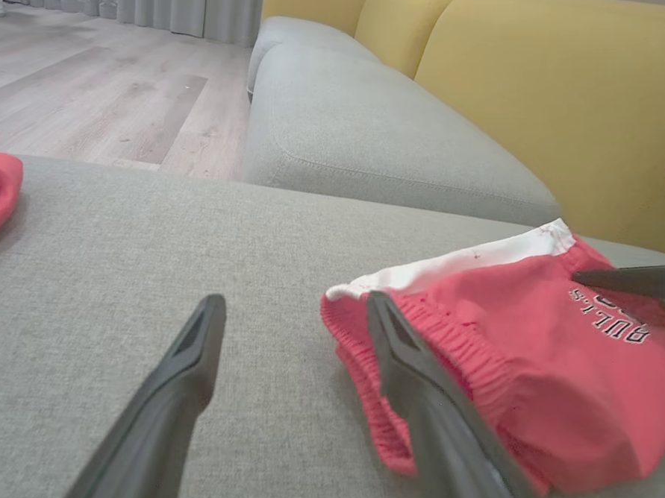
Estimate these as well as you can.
### How far into the scene is the surface at (x=216, y=68), counting from the camera?
(a) 51.6 cm
(b) 110.3 cm
(c) 24.1 cm
(d) 235.7 cm
(d)

### how far is it the surface at (x=612, y=414) to the wood-plank floor at (x=41, y=84)
(a) 202.3 cm
(b) 365.6 cm
(a)

### How much extra depth does the surface at (x=122, y=209) have over the surface at (x=344, y=432)?
(a) 5.9 cm
(b) 10.4 cm
(b)

